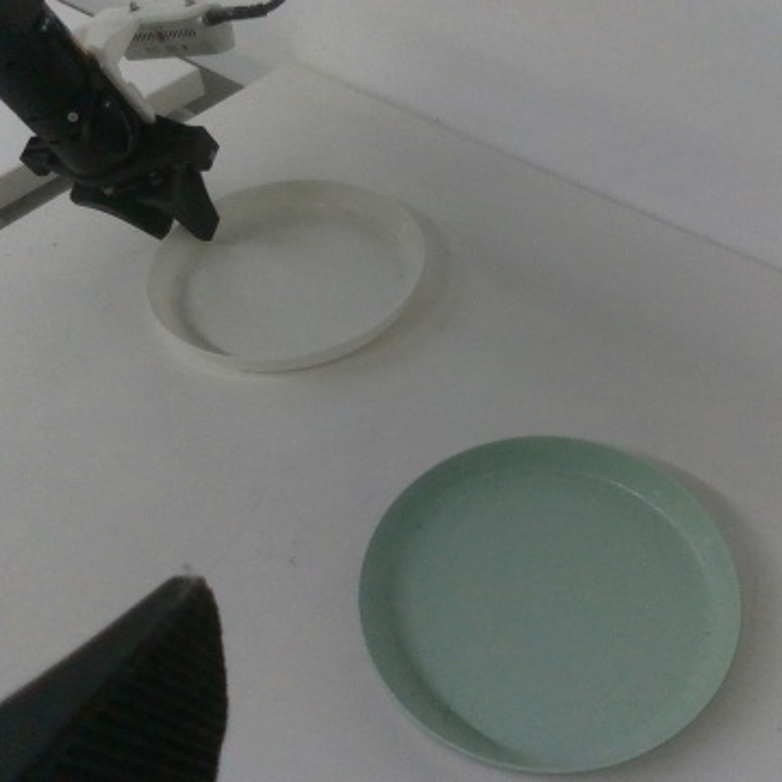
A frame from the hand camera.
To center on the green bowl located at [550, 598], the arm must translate right.
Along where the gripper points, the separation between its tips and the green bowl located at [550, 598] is 33.3 centimeters.
